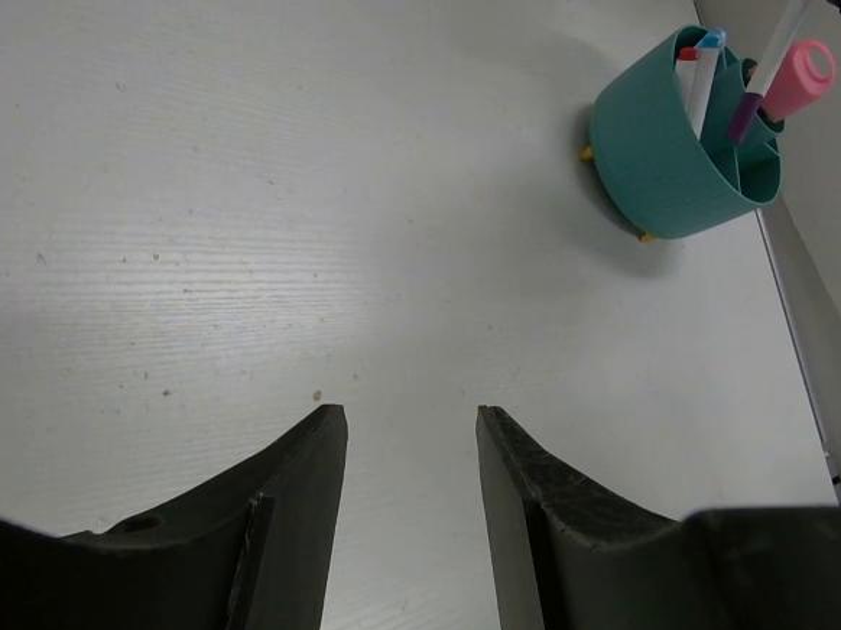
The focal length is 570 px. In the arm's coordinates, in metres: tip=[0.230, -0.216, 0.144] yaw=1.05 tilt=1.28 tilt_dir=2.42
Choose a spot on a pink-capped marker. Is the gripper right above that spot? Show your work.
Pink-capped marker: pixel (802, 70)
Spot straight below the gripper: (251, 471)
Offset right in the picture ≈ 0.290 m
Offset up in the picture ≈ 0.263 m
Picture right, in the arm's axes = (cos(yaw), sin(yaw)) = (cos(1.05), sin(1.05)) = (0.498, 0.867)
Picture up, in the arm's axes = (-sin(yaw), cos(yaw)) = (-0.867, 0.498)
Move = offset right × picture right + offset up × picture up = 0.290 × (0.498, 0.867) + 0.263 × (-0.867, 0.498) = (-0.084, 0.382) m
Target = tip + move = (0.230, -0.216) + (-0.084, 0.382) = (0.146, 0.166) m
Distance to move = √((-0.084)² + 0.382²) = 0.391 m
Lined up (within 0.02 m)? 0.391 ≥ 0.02, so no
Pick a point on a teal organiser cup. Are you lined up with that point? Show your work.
Teal organiser cup: pixel (666, 159)
Spot straight below the gripper: (251, 471)
Offset right in the picture ≈ 0.252 m
Offset up in the picture ≈ 0.229 m
Picture right, in the arm's axes = (cos(yaw), sin(yaw)) = (cos(1.05), sin(1.05)) = (0.498, 0.867)
Picture up, in the arm's axes = (-sin(yaw), cos(yaw)) = (-0.867, 0.498)
Move = offset right × picture right + offset up × picture up = 0.252 × (0.498, 0.867) + 0.229 × (-0.867, 0.498) = (-0.073, 0.333) m
Target = tip + move = (0.230, -0.216) + (-0.073, 0.333) = (0.157, 0.117) m
Distance to move = √((-0.073)² + 0.333²) = 0.341 m
Lined up (within 0.02 m)? 0.341 ≥ 0.02, so no
